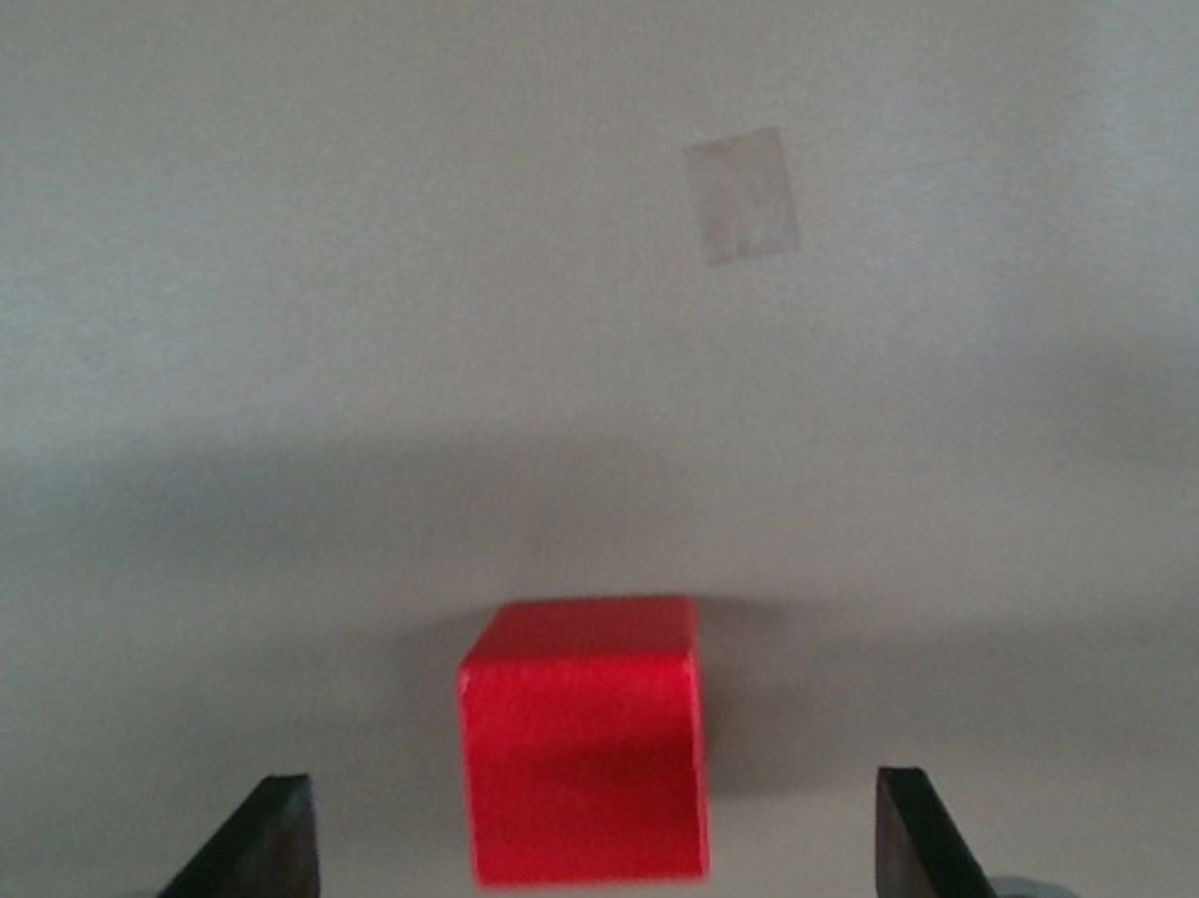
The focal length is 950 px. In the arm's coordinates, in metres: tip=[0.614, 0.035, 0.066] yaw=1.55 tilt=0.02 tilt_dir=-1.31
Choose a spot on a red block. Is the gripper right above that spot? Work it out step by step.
Red block: pixel (581, 703)
Where the gripper would land: (613, 725)
Offset right in the picture ≈ -0.006 m
Offset up in the picture ≈ 0.004 m
Picture right, in the arm's axes = (cos(yaw), sin(yaw)) = (cos(1.55), sin(1.55)) = (0.021, 1.000)
Picture up, in the arm's axes = (-sin(yaw), cos(yaw)) = (-1.000, 0.021)
Move = offset right * picture right + offset up * picture up = -0.006 * (0.021, 1.000) + 0.004 * (-1.000, 0.021) = (-0.004, -0.006) m
Goal = tip + move = (0.614, 0.035) + (-0.004, -0.006) = (0.610, 0.029) m
Distance to move = sqrt((-0.004)^2 + (-0.006)^2) = 0.007 m
Lined up (within 0.02 m)? 0.007 < 0.02, so yes
